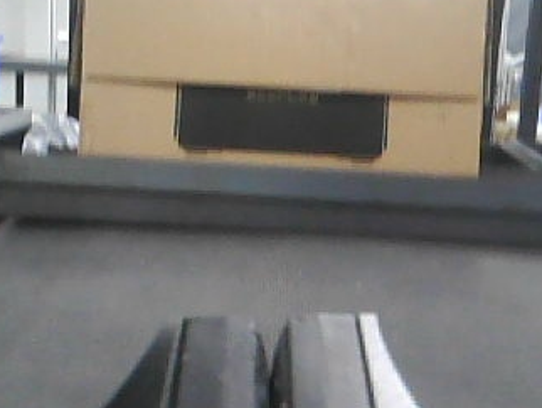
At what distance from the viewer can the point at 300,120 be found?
0.920 meters

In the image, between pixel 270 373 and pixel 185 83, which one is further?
pixel 185 83

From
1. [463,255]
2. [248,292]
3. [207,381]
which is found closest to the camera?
[207,381]

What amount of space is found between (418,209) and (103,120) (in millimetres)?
364

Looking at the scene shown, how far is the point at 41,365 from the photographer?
22.20 inches

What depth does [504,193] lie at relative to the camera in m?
0.924

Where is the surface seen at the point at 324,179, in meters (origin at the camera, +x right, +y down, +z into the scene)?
(0.058, -0.027, 0.911)

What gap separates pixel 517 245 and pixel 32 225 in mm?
531

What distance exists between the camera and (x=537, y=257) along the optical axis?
2.838 feet

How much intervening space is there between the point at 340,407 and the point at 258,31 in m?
0.847

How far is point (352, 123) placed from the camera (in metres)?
0.919

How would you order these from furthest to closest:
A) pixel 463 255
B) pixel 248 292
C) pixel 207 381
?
1. pixel 463 255
2. pixel 248 292
3. pixel 207 381

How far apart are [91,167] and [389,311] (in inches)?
15.30

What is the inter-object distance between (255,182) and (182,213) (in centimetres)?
8.8

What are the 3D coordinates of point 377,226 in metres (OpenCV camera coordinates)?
(0.118, 0.025, 0.924)

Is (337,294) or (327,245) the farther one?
(327,245)

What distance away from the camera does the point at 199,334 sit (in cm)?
10.5

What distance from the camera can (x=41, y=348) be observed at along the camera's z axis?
0.590 metres

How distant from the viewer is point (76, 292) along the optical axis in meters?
0.708

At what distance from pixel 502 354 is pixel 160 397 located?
0.553 m

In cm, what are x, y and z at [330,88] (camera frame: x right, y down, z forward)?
(6.6, -12.8, 91.3)

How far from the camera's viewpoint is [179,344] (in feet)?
0.339

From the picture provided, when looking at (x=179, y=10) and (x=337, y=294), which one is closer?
(x=337, y=294)
